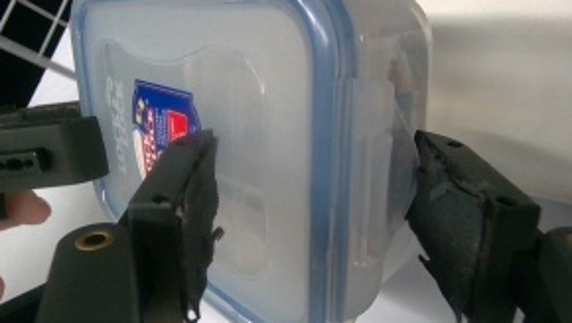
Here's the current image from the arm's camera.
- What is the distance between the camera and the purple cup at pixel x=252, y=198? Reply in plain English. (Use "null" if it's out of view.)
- null
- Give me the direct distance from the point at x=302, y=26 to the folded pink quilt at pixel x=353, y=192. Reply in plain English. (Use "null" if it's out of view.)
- null
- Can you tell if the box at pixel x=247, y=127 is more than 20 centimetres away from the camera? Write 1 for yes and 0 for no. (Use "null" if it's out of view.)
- 0
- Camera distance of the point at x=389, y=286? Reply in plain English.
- I'd say 15.6 centimetres.
